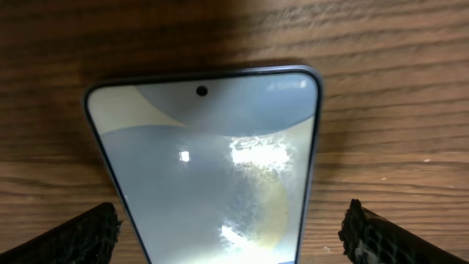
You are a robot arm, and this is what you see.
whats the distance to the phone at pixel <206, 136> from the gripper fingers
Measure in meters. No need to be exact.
roughly 0.04 m
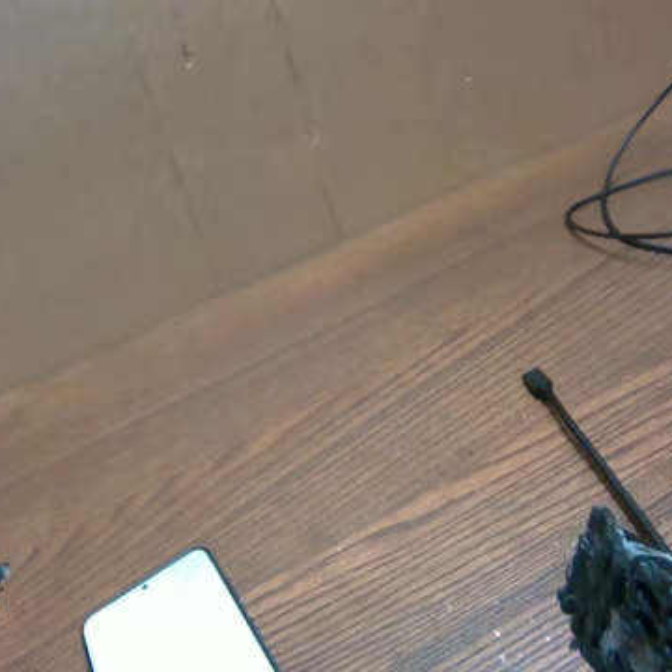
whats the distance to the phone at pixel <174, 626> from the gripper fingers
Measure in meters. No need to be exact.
roughly 0.23 m
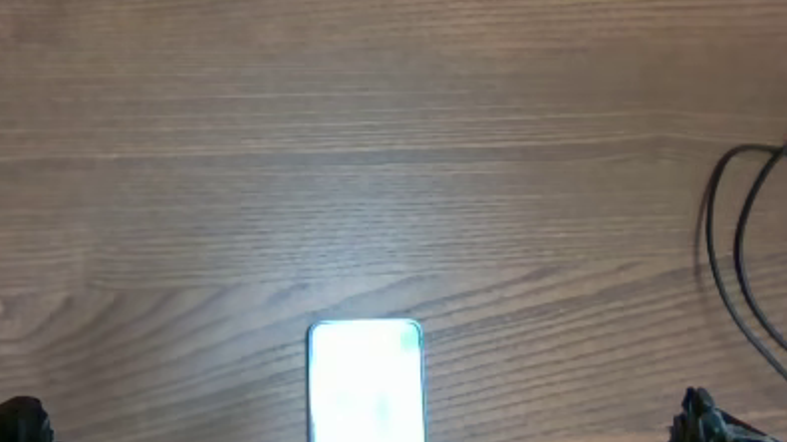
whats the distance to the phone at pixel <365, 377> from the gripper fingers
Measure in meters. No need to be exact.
roughly 0.33 m
